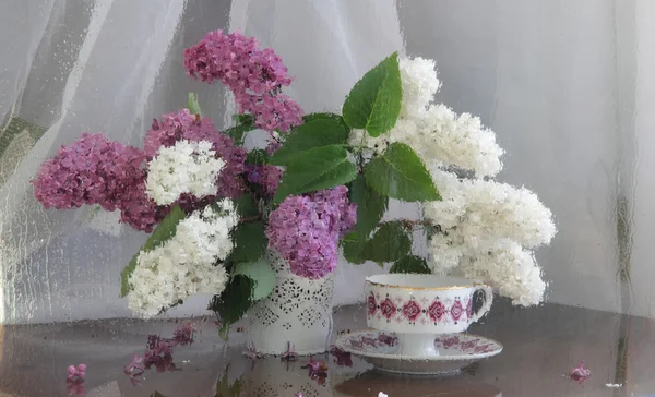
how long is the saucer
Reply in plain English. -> Judging from the image, the saucer is about 145 mm long.
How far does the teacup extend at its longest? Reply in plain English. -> The length of the teacup is about 105 mm.
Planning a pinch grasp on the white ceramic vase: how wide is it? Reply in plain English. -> For the white ceramic vase, the width is 74 mm.
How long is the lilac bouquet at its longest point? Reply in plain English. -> Measured end to end, the lilac bouquet is approximately 439 mm.
